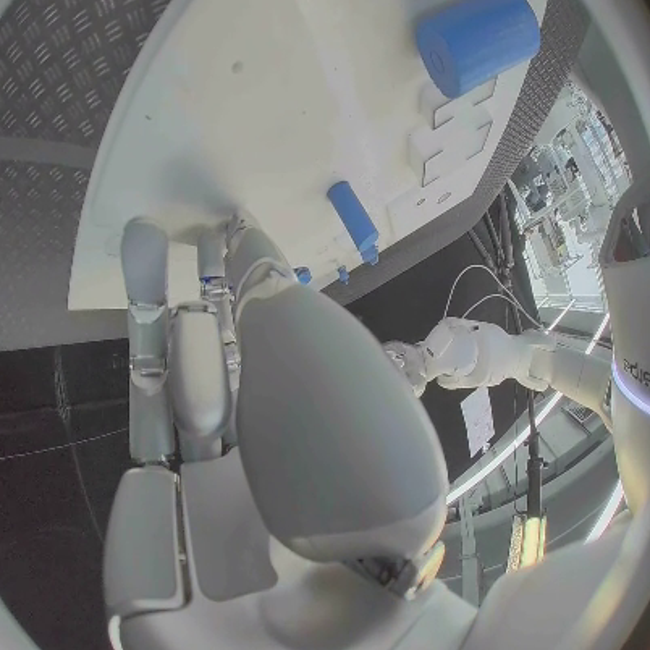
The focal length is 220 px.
How far into the scene is the spot at (118, 417), counting from the camera?
A: 289 millimetres B: 98 millimetres C: 168 millimetres D: 496 millimetres
D
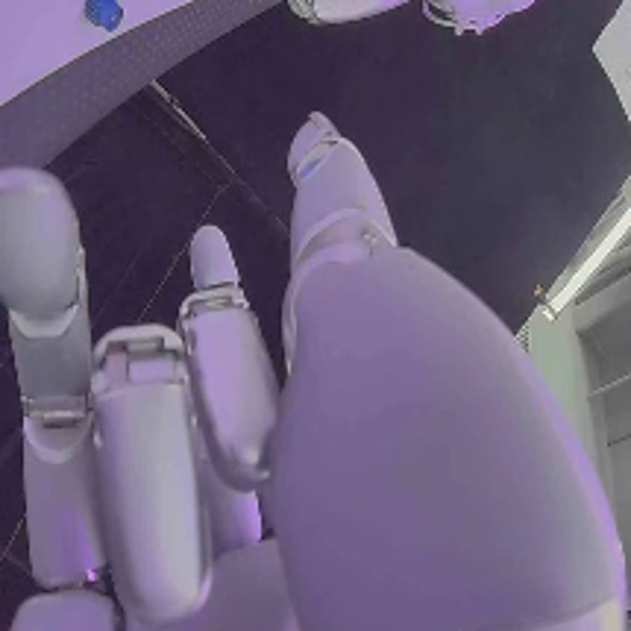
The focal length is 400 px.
How far into the scene is the spot at (16, 573), counting from the camera?
A: 375 millimetres B: 551 millimetres
B
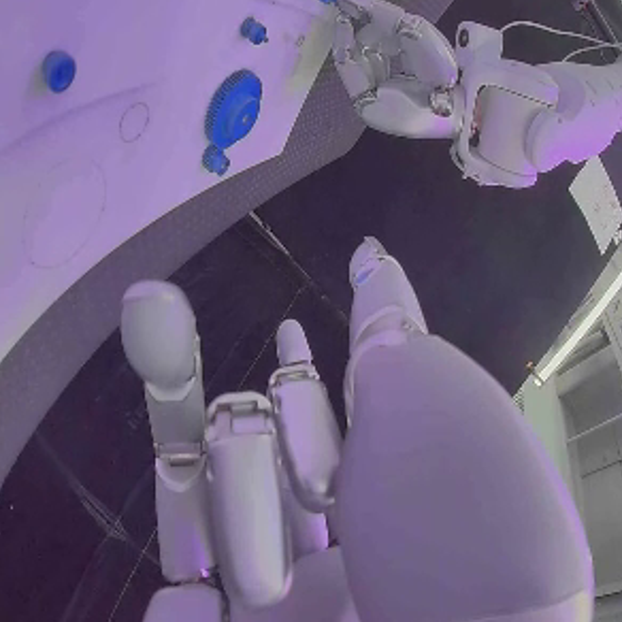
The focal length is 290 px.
How far into the scene is the spot at (603, 446), counting from the camera?
A: 973 millimetres B: 2513 millimetres C: 1564 millimetres D: 4040 millimetres
C
